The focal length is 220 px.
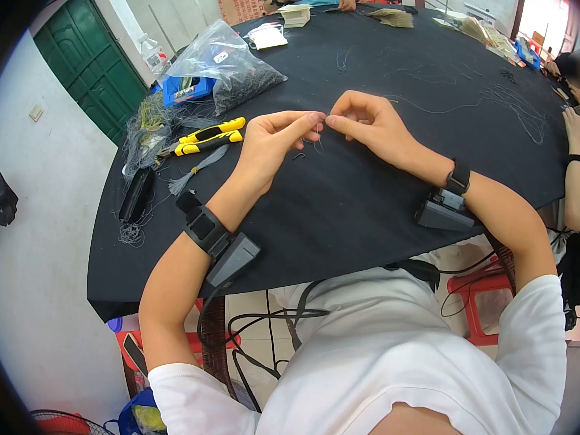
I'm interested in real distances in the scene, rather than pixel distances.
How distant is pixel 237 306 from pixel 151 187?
0.868 metres

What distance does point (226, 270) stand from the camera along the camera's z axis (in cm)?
22.6

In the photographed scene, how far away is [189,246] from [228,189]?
0.074 meters

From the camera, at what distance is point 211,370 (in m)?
0.261

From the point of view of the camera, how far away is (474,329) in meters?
0.585

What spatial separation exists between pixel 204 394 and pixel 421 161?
0.334 m

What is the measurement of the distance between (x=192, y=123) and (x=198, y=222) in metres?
0.290

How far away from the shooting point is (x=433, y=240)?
0.220m

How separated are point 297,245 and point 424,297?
25.6cm

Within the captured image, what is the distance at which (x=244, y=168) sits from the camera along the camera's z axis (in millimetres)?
227

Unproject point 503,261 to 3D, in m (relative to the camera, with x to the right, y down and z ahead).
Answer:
(0.352, 0.074, 0.232)

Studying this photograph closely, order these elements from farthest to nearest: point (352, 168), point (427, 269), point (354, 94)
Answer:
1. point (427, 269)
2. point (352, 168)
3. point (354, 94)

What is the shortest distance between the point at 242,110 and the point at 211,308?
0.360 metres

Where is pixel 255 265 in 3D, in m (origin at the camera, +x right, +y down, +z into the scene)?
(-0.041, 0.057, 0.255)

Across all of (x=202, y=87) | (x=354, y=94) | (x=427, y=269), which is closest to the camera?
(x=354, y=94)

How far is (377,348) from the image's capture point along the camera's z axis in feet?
0.659

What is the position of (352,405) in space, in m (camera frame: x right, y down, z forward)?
(0.050, 0.167, 0.137)

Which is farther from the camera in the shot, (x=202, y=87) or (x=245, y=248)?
(x=202, y=87)

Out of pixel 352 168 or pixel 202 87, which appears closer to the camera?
pixel 352 168

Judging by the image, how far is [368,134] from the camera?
0.689ft

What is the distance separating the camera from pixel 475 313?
0.600 meters

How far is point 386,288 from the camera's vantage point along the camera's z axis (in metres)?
0.330

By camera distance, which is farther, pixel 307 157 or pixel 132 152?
pixel 132 152
